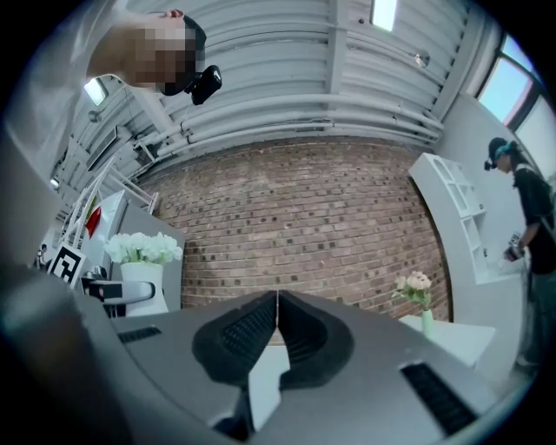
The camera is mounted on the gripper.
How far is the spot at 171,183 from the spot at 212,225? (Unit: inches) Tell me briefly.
The estimated distance from the spot at 212,225 to the spot at 171,183 is 35.3 inches.
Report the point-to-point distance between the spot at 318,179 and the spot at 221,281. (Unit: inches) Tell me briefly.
The spot at 318,179 and the spot at 221,281 are 42.5 inches apart.
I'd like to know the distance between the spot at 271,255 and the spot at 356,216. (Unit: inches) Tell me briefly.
The distance of the spot at 271,255 from the spot at 356,216 is about 26.9 inches.
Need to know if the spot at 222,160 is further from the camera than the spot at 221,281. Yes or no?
Yes.
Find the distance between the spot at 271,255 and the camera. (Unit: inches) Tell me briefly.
Looking through the camera, the spot at 271,255 is about 33.1 inches away.
